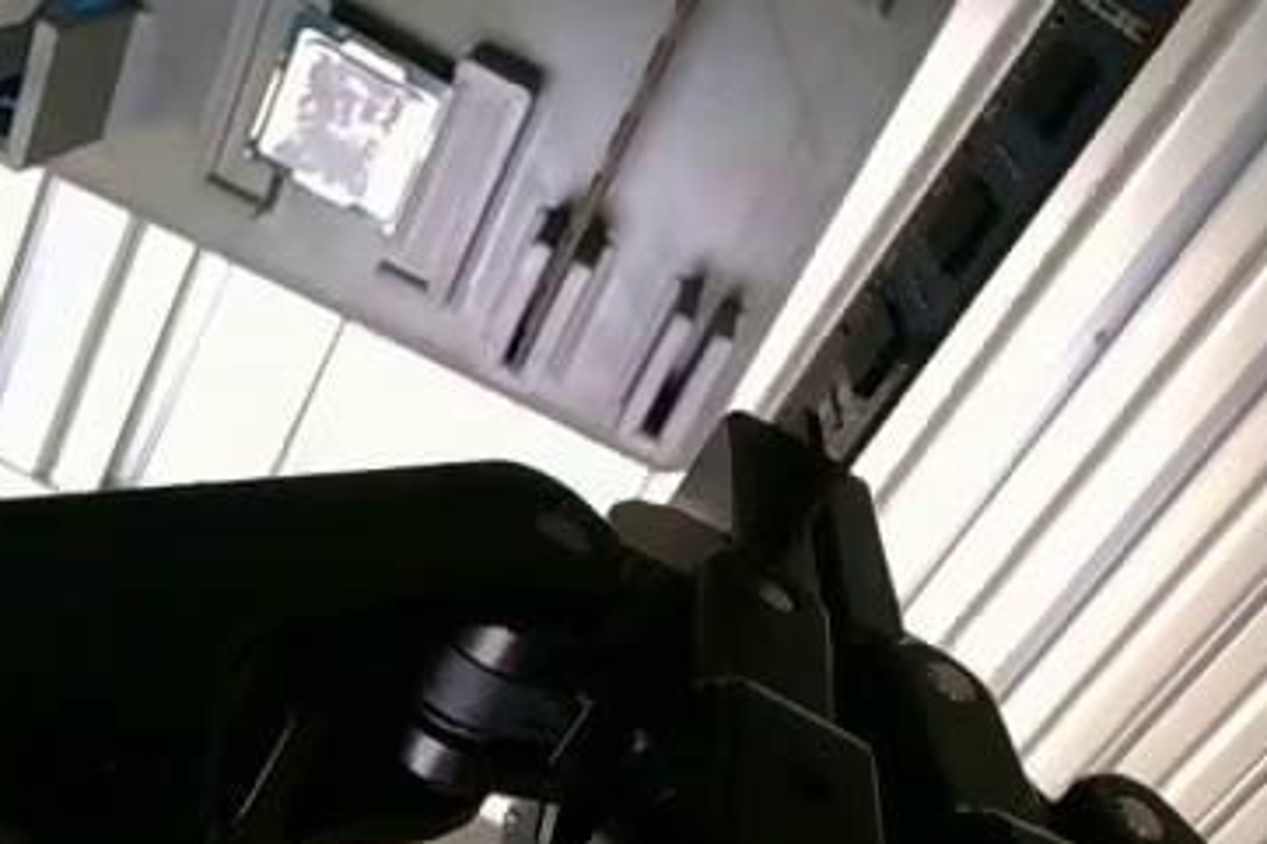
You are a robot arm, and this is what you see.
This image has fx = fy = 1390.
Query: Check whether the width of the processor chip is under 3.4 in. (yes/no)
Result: yes
